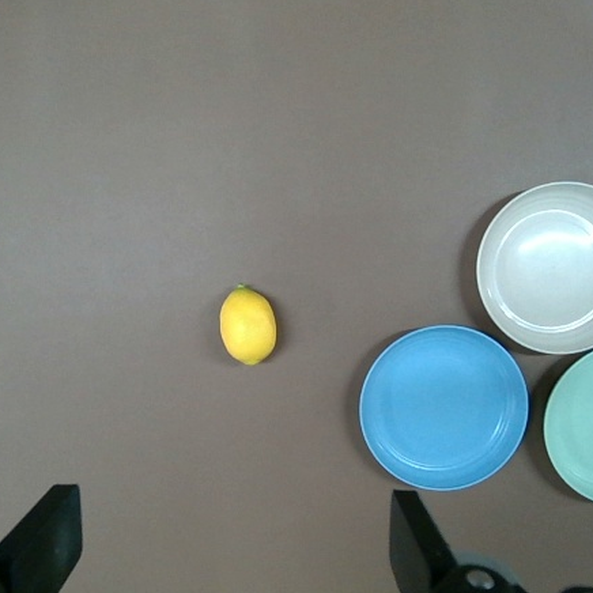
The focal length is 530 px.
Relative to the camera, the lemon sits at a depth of 58.2 cm.
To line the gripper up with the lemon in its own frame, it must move 1.3 cm up.
